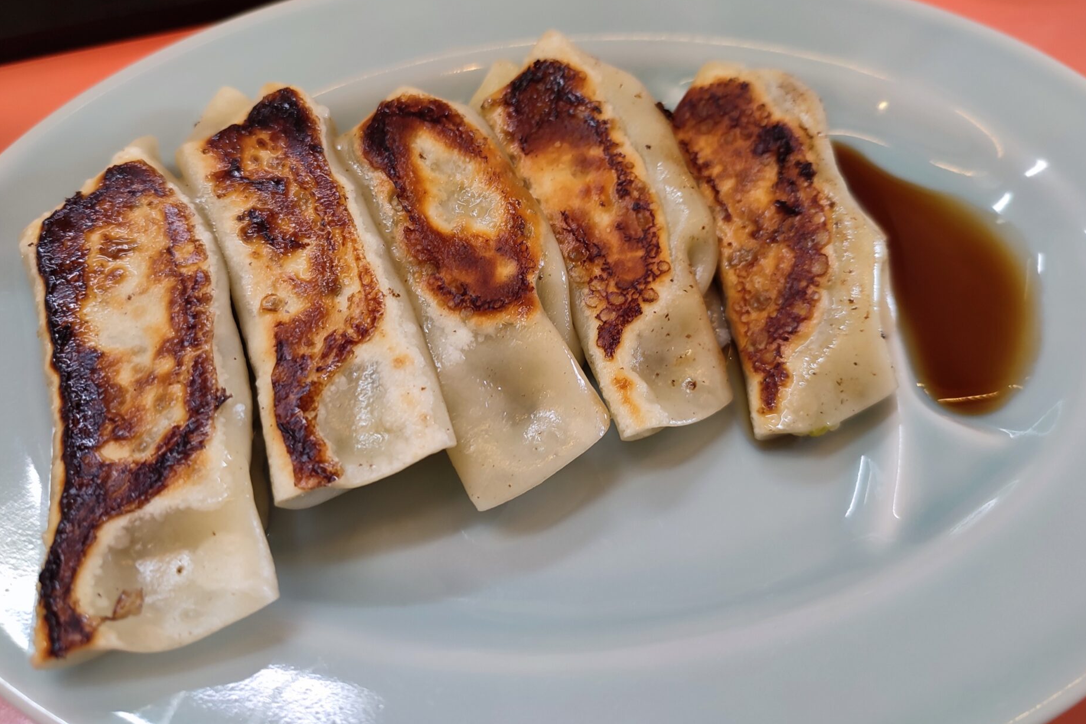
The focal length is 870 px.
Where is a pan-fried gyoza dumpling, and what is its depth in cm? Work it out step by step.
Location: (143, 424)
Edges: (125, 152), (154, 649)
Apparent span = √((154 - 125)² + (649 - 152)²) = 498 px
Actual span ≈ 8.3 cm
Distance = focal length · actual span / apparent span = 870 · 8.3 / 498 = 14.5 cm
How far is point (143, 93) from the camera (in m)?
0.198
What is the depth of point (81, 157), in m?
0.190
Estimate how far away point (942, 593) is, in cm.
14.1
